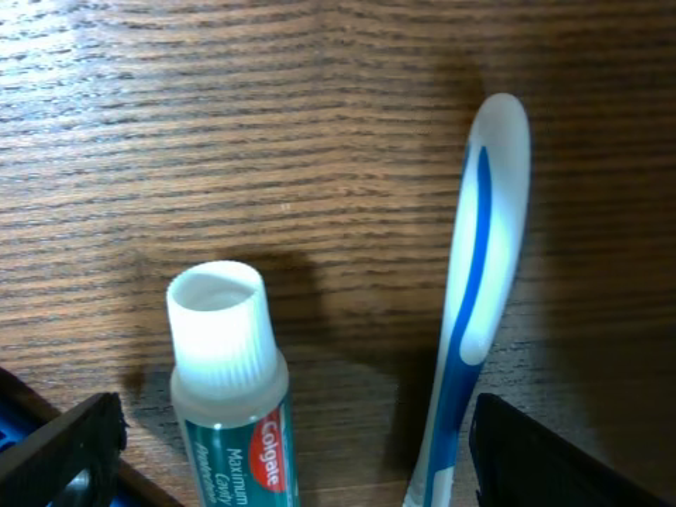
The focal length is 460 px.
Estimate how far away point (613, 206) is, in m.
0.088
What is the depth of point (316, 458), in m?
0.116
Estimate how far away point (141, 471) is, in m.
0.115
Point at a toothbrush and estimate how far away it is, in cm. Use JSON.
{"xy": [490, 216], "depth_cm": 7.5}
